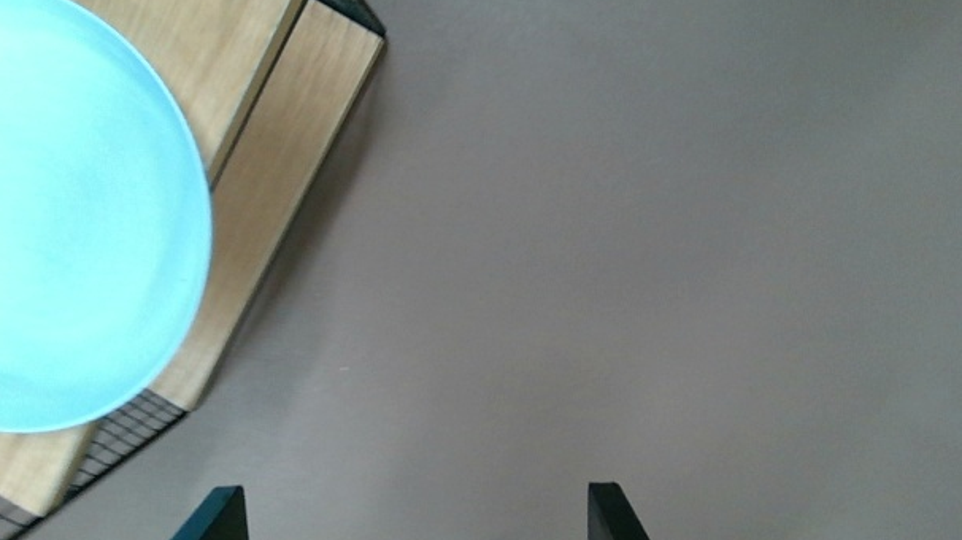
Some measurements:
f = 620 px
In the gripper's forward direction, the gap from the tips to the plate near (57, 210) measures 11.1cm.
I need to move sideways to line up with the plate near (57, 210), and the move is 16.1cm to the left.
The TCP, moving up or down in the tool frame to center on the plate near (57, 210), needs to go 7.5cm up.
